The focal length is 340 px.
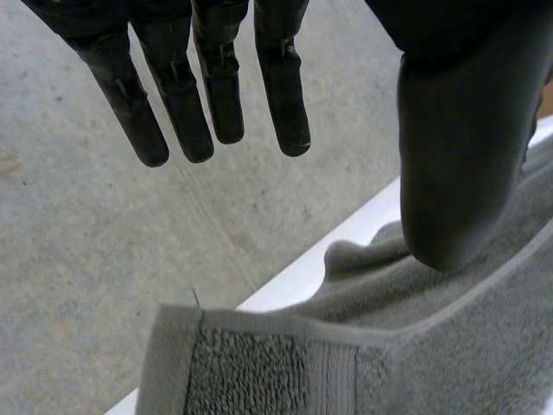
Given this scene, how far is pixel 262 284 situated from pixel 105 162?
1.242 ft

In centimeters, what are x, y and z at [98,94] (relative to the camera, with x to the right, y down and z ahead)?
(-32.6, -21.1, 61.3)

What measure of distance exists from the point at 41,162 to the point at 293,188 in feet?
1.622

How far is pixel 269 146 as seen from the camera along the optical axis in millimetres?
791

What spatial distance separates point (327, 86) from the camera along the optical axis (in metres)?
0.938

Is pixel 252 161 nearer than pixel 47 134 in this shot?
No

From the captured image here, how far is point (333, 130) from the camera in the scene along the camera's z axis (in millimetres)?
915

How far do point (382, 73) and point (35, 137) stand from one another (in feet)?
3.148

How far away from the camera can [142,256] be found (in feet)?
1.958

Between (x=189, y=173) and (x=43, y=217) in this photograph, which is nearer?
(x=43, y=217)

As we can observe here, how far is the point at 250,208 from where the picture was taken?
73.1 centimetres

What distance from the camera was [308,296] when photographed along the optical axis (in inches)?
20.86

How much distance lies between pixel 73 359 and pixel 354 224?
0.585 m

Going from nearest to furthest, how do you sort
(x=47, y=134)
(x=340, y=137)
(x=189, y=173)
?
(x=47, y=134) → (x=189, y=173) → (x=340, y=137)

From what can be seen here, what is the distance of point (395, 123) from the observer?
1067 mm

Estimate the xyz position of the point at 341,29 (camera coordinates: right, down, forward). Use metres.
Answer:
(0.195, -0.546, 1.020)

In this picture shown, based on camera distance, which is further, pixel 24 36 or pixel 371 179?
pixel 371 179

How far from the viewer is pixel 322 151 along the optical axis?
0.878m

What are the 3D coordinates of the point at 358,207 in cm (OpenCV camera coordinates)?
(21.5, -0.6, 90.3)

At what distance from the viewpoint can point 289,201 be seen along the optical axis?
79.1 cm

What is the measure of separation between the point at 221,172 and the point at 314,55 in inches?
18.44

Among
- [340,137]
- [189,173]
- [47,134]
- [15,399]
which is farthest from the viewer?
[340,137]

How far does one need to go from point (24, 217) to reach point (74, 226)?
69 mm
